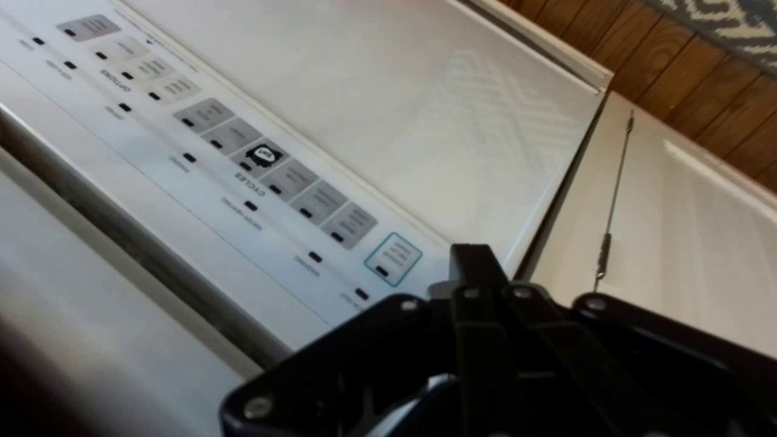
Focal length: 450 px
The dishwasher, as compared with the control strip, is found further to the right in the image.
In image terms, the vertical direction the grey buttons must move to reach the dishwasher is up.
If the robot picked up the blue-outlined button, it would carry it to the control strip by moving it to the left in the frame.
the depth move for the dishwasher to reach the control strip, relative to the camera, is closer
